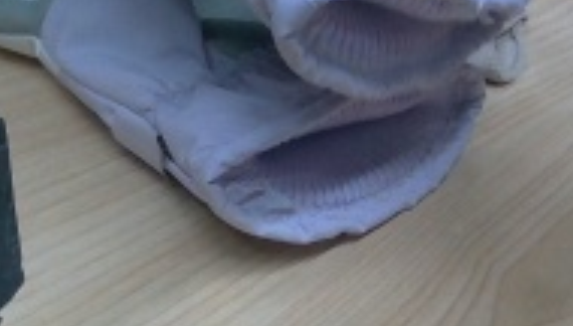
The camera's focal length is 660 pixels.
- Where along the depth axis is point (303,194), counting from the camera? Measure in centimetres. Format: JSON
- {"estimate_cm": 19.5}
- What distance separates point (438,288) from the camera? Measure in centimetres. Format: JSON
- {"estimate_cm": 18.4}
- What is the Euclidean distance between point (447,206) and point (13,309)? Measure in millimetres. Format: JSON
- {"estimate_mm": 133}
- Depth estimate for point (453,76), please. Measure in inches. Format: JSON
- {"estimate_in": 8.3}
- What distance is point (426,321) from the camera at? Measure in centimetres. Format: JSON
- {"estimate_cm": 17.4}
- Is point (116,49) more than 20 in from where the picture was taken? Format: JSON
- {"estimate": false}
